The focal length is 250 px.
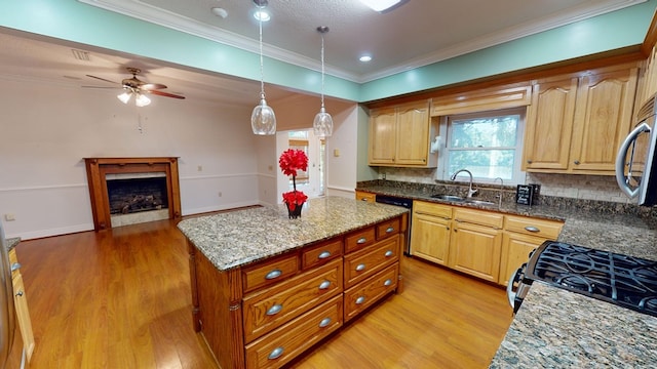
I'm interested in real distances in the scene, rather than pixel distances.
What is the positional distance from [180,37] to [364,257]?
2.41m

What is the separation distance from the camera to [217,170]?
19.0 ft

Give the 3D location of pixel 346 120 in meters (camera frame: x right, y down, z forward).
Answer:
(0.29, -1.02, 3.94)

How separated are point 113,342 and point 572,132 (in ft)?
13.7

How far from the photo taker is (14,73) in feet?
11.7

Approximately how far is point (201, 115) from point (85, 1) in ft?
12.7

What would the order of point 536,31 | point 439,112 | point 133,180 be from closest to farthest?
point 536,31
point 439,112
point 133,180

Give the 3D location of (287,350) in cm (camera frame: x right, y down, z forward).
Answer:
(-26, 106, 158)

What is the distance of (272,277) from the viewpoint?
4.70 ft

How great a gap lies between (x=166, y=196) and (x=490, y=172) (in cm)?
583

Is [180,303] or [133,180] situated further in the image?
[133,180]

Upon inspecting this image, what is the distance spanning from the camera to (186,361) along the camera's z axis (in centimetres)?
171

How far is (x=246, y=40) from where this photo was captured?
2402 millimetres

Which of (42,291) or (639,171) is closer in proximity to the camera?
(639,171)

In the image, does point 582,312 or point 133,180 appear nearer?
point 582,312

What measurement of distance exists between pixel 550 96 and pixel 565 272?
2025 millimetres

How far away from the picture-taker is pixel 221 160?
5.83 metres

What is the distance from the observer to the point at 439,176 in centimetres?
348

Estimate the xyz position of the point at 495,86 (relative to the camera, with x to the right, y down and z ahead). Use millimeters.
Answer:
(1770, -1040, 2619)

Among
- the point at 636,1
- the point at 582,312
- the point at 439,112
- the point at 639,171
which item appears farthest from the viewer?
the point at 439,112

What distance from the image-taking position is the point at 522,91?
2.47 metres

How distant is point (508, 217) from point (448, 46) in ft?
6.13

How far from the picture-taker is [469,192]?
308cm
